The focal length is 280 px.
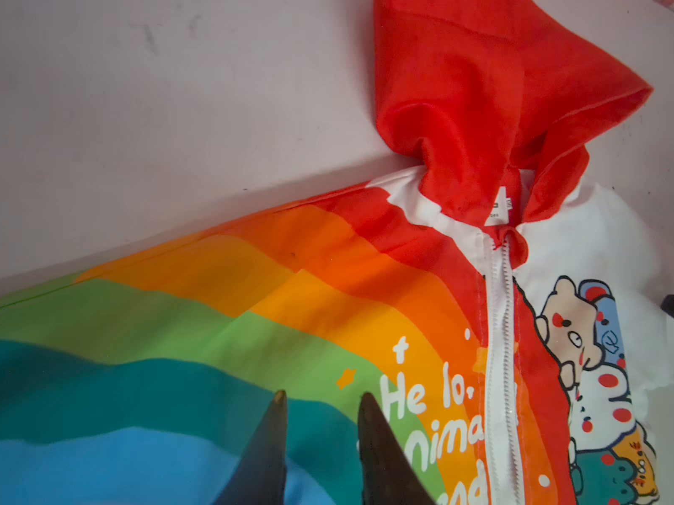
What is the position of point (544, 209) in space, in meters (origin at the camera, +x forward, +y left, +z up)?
(0.254, -0.177, 0.035)

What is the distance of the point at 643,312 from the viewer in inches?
12.76

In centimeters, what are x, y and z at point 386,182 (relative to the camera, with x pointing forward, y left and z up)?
(19.6, -3.3, 4.5)

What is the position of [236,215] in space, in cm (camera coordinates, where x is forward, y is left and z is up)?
(17.1, 6.3, 2.1)

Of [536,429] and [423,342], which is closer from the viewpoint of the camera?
[423,342]

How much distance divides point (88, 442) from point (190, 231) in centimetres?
10.5

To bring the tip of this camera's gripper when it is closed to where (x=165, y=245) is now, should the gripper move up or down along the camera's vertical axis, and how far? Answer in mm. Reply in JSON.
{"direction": "up", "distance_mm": 53}

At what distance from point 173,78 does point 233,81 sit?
0.113 ft

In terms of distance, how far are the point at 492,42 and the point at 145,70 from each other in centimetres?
22.8

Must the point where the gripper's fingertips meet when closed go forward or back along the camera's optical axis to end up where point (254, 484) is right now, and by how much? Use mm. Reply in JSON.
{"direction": "back", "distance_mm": 36}

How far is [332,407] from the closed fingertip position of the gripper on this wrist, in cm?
9.4

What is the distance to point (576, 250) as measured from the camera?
11.27 inches

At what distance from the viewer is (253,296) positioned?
0.524ft

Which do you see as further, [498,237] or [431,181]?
[498,237]

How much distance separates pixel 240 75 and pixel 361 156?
0.095 m

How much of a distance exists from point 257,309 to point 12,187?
13.4 cm

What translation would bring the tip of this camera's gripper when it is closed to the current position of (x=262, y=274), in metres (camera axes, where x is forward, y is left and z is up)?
(0.067, 0.037, 0.037)

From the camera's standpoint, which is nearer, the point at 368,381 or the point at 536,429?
the point at 368,381

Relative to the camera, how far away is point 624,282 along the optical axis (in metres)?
0.316

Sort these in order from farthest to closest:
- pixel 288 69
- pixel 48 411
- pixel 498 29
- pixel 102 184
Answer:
pixel 498 29 → pixel 288 69 → pixel 102 184 → pixel 48 411

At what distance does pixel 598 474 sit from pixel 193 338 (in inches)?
14.67

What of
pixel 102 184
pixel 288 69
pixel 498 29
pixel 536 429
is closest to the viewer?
pixel 102 184

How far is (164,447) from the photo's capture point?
0.461 ft

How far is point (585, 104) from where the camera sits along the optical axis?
22.4 cm

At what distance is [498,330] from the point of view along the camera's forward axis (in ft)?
0.807

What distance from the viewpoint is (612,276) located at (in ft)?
1.013

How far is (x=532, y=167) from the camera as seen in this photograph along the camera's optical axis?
26.0 cm
